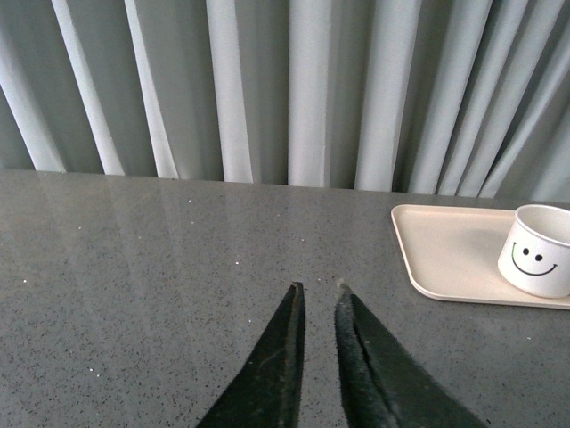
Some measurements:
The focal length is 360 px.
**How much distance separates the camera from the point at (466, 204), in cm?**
About 64.1 cm.

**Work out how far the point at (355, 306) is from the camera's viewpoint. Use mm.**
About 86 mm.

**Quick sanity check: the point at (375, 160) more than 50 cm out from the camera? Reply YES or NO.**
YES.

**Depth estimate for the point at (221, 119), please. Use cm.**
About 62.8 cm.

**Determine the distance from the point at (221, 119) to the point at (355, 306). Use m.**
About 0.591 m.

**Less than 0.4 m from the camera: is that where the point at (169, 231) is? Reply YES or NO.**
NO.

